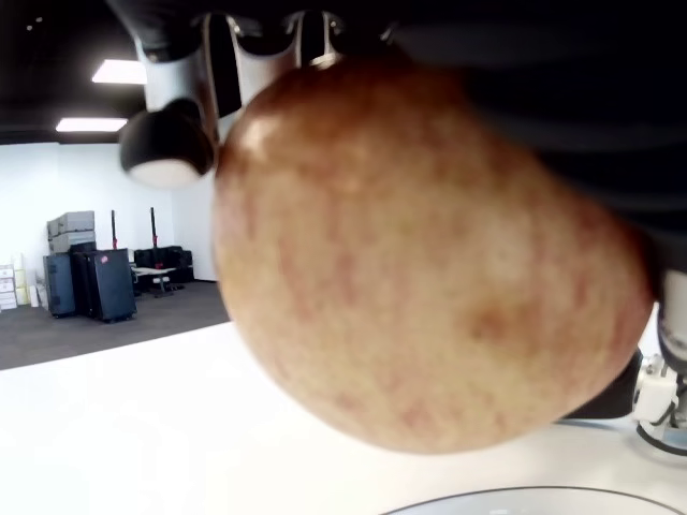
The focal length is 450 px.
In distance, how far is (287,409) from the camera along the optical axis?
38.2 cm

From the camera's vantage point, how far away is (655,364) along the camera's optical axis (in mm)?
221

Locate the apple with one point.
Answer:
[419, 259]

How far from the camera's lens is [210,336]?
0.663m

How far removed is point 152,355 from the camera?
56.5cm

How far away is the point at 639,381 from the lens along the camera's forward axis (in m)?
0.222

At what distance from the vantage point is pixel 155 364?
525mm

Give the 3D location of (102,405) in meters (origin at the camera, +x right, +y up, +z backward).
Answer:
(-0.242, -0.148, -0.384)

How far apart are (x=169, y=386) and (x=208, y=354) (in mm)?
123

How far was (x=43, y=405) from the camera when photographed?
1.204ft

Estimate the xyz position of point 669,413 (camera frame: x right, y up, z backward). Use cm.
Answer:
(20.6, -9.7, -20.1)

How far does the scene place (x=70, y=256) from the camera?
4.395 metres
